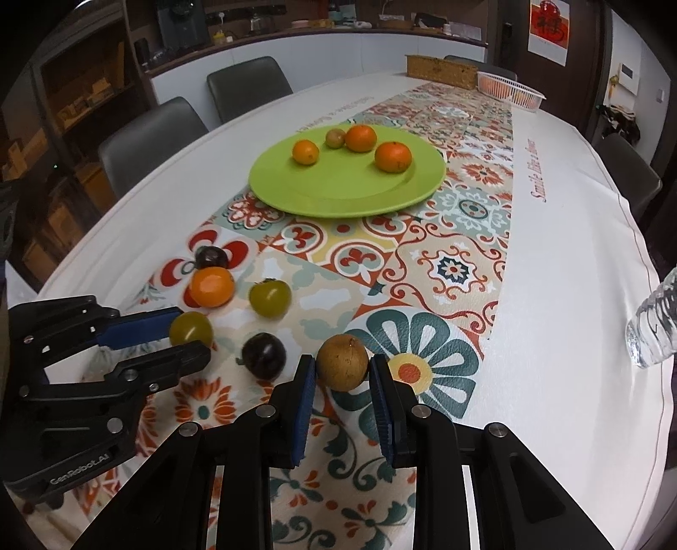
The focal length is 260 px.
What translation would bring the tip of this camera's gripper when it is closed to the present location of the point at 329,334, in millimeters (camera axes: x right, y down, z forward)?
(-10, -9, 40)

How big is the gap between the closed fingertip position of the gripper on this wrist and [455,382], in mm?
72

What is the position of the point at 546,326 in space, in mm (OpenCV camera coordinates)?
(159, 27, 157)

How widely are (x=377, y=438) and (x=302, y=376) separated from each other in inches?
2.63

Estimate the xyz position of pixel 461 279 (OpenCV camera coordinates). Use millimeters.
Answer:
(91, -9, 185)

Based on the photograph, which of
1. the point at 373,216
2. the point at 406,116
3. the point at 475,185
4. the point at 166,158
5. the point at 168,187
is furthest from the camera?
the point at 166,158

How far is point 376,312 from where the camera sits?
0.575ft

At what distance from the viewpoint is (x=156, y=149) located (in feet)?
1.943

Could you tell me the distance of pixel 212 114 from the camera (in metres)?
0.787

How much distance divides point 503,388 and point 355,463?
10.3cm

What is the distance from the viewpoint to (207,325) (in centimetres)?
13.0

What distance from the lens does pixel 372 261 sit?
0.655 feet

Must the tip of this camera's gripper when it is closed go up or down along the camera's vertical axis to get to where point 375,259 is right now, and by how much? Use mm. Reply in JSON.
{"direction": "up", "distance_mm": 61}

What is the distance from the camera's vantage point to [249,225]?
23.8 centimetres

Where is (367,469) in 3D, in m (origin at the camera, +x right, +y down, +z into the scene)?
(0.014, 0.098, 0.119)

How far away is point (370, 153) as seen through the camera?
0.294 meters

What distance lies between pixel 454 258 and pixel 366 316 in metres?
0.090

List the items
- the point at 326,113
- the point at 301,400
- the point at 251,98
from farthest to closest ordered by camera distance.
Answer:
the point at 251,98
the point at 326,113
the point at 301,400

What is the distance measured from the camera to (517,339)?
0.154 m

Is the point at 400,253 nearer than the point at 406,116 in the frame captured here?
Yes

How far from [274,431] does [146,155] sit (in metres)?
0.923

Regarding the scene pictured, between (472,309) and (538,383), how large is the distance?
0.249 ft

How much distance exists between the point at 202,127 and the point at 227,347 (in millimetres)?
883

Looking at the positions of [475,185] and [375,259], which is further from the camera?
[475,185]

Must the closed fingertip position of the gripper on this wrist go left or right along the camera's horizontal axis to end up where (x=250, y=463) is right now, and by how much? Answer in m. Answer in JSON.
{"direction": "left", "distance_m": 0.026}

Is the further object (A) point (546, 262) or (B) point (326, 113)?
(B) point (326, 113)

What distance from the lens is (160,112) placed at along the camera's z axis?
54.8cm
